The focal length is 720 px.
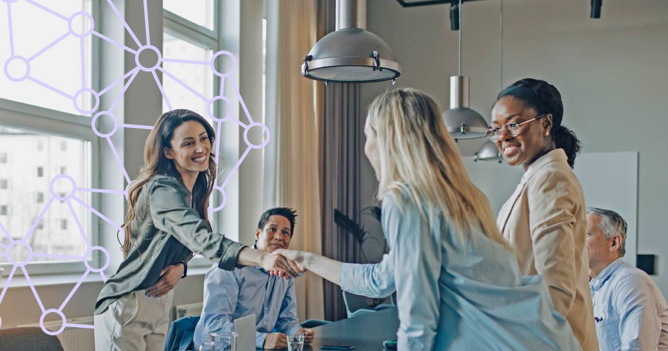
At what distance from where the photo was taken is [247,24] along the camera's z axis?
563 centimetres

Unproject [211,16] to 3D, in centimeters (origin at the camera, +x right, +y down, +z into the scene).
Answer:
(-95, -123, 558)

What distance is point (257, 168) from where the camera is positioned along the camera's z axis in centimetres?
571

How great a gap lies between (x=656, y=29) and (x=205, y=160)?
5.78 metres

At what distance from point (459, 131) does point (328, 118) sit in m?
2.54

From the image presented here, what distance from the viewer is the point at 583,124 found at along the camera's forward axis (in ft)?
23.2

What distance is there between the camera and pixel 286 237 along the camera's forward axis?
3971mm

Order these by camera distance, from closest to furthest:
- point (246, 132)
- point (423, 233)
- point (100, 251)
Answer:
point (423, 233)
point (100, 251)
point (246, 132)

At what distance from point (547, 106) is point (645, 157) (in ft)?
16.8

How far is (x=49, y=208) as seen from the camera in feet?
13.4

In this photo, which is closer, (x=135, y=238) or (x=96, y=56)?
(x=135, y=238)

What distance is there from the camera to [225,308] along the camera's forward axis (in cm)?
361

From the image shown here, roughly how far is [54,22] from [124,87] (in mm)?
523

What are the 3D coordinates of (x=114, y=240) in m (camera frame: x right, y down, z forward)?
(-1.30, 0.39, 4.27)

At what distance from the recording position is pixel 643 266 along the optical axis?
22.0 ft

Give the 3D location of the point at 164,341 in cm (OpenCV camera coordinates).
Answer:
(-57, 56, 244)

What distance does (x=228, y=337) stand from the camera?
2168 mm

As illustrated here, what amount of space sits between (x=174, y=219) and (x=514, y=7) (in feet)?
19.4

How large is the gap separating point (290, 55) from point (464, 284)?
4.56m

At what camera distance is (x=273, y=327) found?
3.86 metres

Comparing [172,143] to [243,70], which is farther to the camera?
[243,70]

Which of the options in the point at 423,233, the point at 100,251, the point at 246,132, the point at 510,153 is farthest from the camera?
the point at 246,132

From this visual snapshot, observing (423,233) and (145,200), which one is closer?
(423,233)
